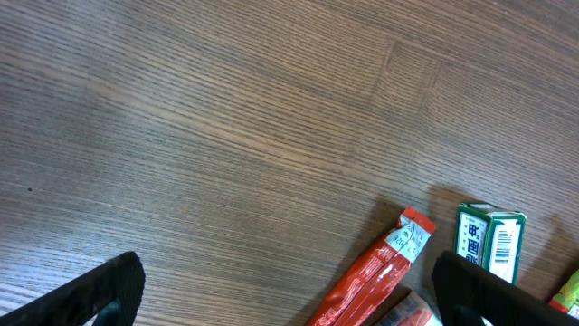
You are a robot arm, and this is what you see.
forward fingertip travel left to the barcode label near (x=507, y=231): 0.078 meters
forward fingertip travel left to the green packet near (x=489, y=225): 0.079 meters
the barcode label near (x=507, y=231) left-right relation to gripper: right
required lateral move for the green packet near (x=489, y=225): right
